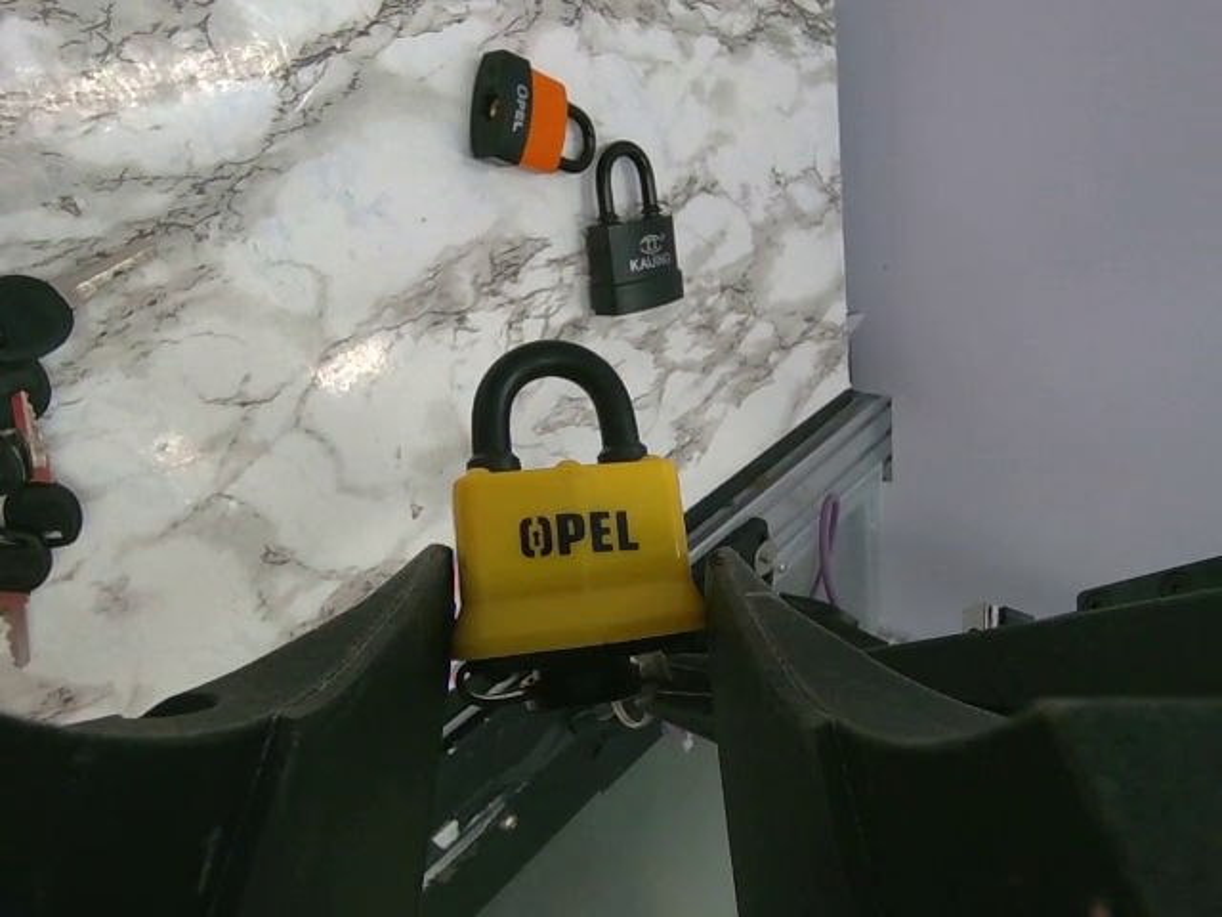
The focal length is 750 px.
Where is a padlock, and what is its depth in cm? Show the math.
Pixel: (569, 549)
Endpoints: (454, 508), (677, 483)
Size in pixels = √((677 - 454)² + (508 - 483)²) = 224 px
Physical size ≈ 4.3 cm
Distance from the camera = focal length · physical size / size in pixels = 750 · 4.3 / 224 = 14.4 cm
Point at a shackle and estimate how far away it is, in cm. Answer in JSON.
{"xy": [531, 362], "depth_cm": 15.2}
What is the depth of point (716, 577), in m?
0.123
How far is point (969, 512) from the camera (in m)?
0.697
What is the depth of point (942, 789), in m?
0.044
